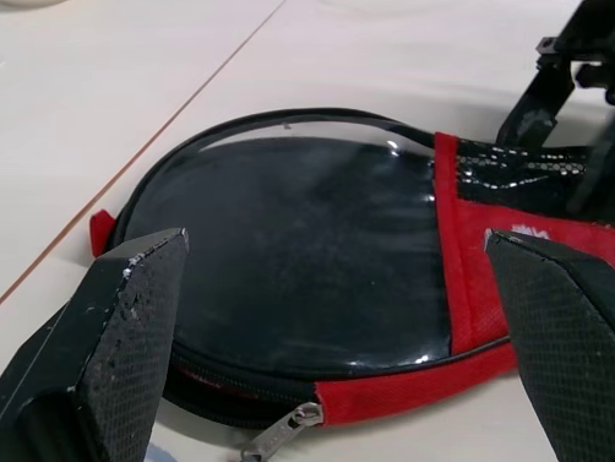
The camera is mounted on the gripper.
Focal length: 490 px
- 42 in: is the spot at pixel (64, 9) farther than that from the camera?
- No.
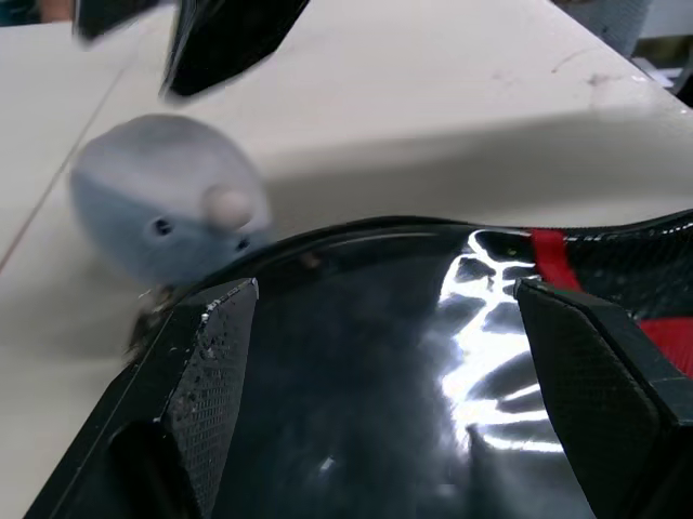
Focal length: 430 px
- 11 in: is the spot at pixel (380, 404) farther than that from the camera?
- No.
